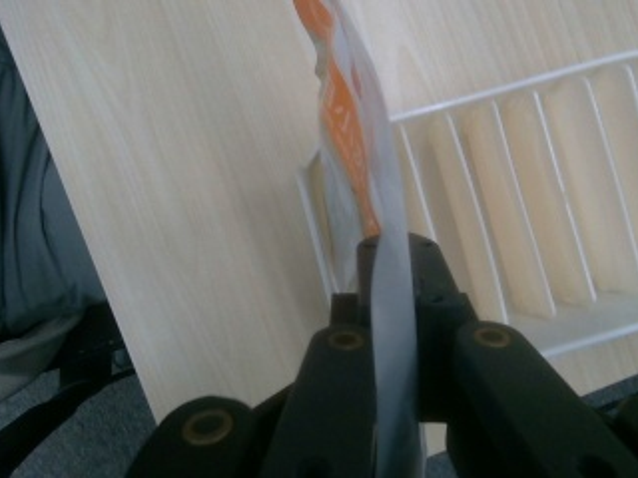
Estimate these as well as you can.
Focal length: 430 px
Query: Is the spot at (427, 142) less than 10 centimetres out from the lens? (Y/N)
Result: N
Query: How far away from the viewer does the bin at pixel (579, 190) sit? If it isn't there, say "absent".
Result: ~24.5 centimetres
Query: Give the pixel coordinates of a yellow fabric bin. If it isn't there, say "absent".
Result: absent
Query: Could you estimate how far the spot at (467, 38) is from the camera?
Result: ~29.6 centimetres
